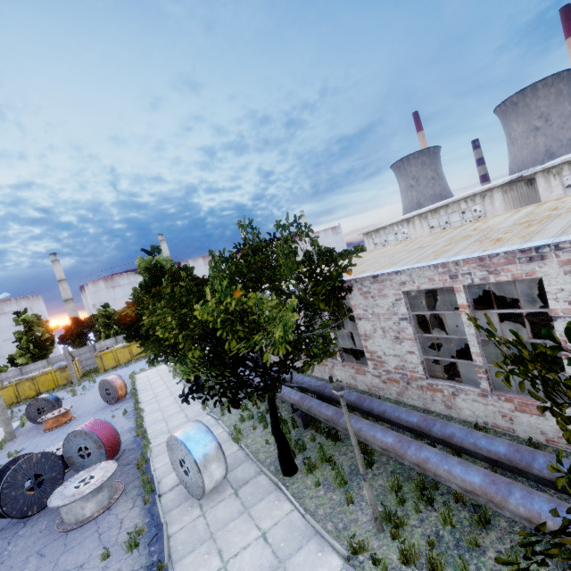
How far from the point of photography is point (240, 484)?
8953 mm

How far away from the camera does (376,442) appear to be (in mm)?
7414

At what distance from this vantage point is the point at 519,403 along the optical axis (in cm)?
742

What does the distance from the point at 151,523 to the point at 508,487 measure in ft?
30.4

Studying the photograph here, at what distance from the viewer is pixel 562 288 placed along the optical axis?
20.0 ft

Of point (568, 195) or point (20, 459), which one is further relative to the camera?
point (20, 459)

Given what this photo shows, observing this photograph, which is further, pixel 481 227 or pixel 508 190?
pixel 508 190

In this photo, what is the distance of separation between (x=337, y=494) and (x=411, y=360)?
4850 mm

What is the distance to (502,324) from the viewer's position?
15062 mm

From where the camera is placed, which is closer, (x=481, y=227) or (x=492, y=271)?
(x=492, y=271)

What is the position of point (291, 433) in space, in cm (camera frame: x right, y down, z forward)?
(22, 567, 1096)

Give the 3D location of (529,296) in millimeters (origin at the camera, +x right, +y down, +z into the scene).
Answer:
(14303, 654, 16734)

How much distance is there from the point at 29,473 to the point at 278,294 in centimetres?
1220

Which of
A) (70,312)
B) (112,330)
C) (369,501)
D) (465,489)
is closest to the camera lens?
(465,489)

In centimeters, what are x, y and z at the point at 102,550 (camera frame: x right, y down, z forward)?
(-486, 701, 757)

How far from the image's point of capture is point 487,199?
85.3ft

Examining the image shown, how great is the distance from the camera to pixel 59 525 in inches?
374

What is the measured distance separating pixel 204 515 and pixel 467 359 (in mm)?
11434

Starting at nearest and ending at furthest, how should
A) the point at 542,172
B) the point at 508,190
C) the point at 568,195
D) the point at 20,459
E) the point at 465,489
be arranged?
the point at 465,489 → the point at 568,195 → the point at 20,459 → the point at 542,172 → the point at 508,190

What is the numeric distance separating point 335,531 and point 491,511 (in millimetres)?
3309

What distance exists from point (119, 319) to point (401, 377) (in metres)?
13.8

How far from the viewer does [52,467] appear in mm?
11305

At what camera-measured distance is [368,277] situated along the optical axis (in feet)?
34.8
